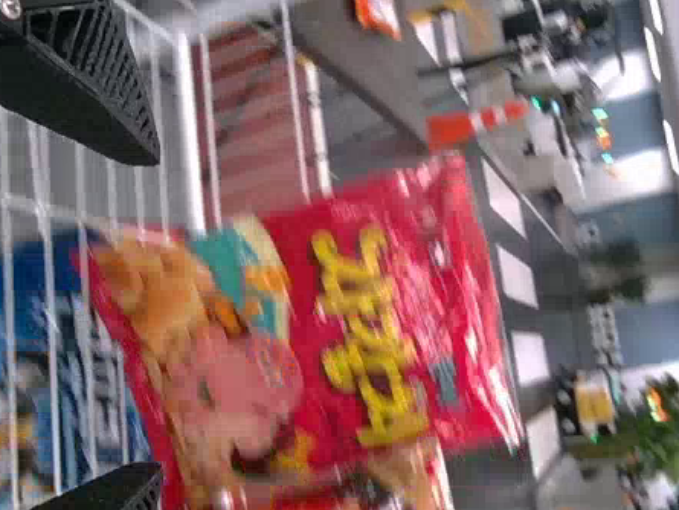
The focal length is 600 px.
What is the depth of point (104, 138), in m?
0.136
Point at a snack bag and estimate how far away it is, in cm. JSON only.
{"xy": [302, 341], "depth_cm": 35.3}
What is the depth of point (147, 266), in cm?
35.3
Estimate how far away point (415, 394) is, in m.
0.358
